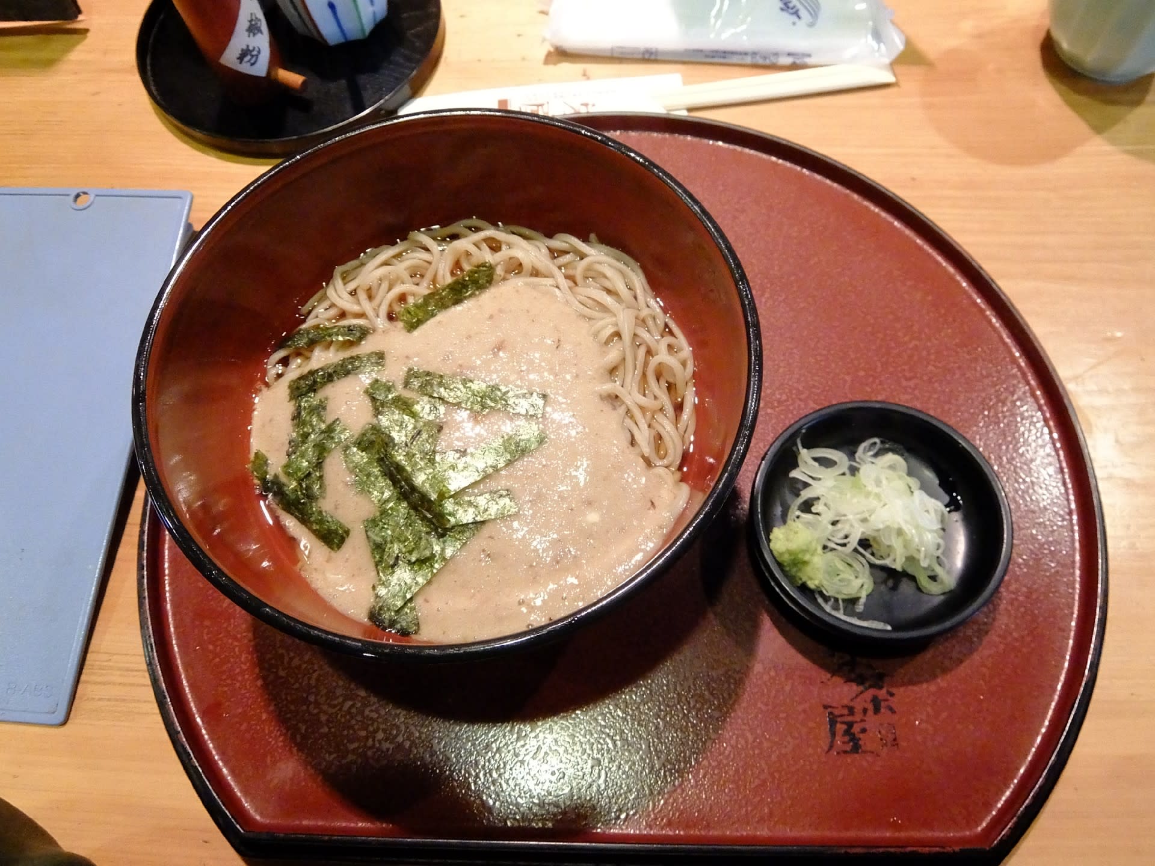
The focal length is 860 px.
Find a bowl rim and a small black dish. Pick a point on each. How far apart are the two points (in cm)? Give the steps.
Bowl rim: at (483, 644), depth ≈ 21.5 cm
Small black dish: at (891, 587), depth ≈ 28.3 cm
Difference across the image ≈ 12.7 cm
Depth difference = 28.3 - 21.5 = 6.8 cm
Total distance = √(difference across the image² + depth difference²) = √(12.7² + 6.8²) = 14.4 cm
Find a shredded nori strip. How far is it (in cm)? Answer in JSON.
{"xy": [475, 393], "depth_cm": 28.7}
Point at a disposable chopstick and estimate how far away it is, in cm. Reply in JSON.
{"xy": [776, 86], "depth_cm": 38.0}
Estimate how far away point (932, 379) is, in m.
0.316
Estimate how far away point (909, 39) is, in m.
0.397
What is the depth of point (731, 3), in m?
0.395
